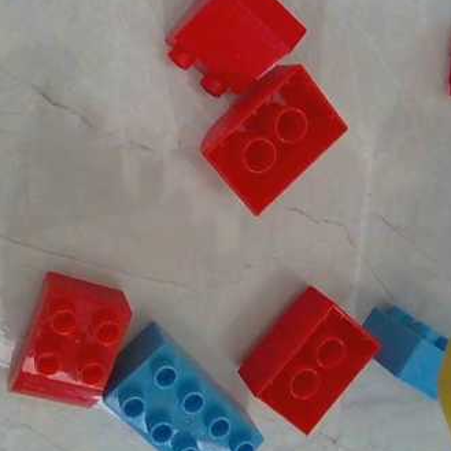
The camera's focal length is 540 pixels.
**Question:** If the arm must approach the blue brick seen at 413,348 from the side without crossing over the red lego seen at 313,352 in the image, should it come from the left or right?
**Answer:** right

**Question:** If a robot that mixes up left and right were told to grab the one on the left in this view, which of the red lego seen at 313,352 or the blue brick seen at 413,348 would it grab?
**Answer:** the blue brick

